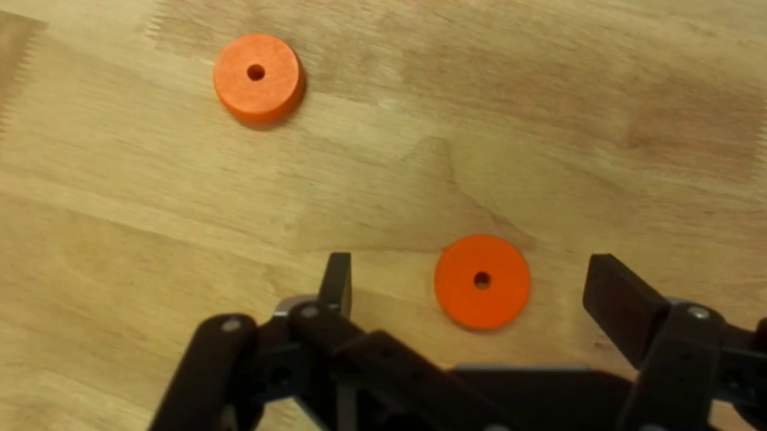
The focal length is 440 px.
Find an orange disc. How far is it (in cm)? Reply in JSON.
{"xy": [483, 273], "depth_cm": 17.5}
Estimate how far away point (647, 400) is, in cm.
7.5
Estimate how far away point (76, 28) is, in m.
0.194
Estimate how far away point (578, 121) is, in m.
0.190
